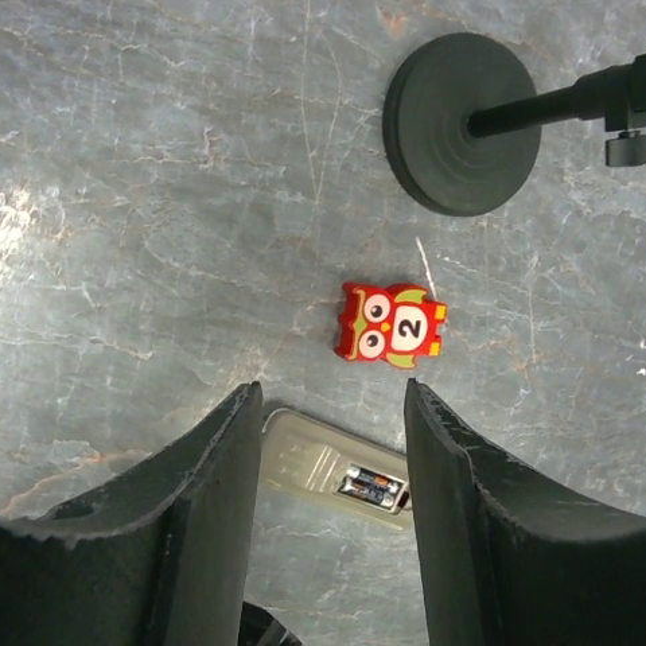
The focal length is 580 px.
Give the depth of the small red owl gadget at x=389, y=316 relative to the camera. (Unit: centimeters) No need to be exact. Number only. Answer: 37
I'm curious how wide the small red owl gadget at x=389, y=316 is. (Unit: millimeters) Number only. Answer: 67
